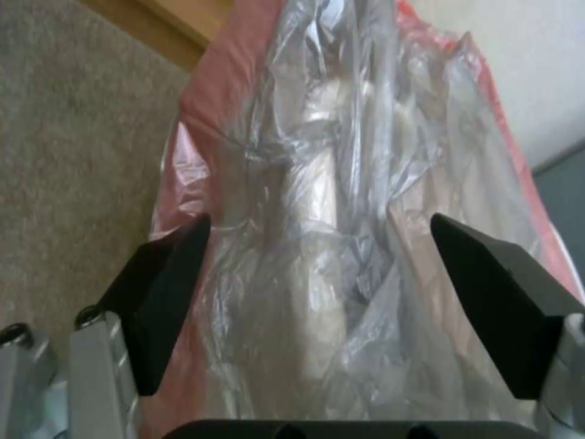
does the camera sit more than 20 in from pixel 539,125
yes

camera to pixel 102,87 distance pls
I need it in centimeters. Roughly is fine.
35 cm

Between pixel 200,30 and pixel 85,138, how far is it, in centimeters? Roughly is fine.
17 cm

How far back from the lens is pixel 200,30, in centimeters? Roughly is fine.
38 cm

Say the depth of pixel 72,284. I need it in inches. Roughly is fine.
11 in

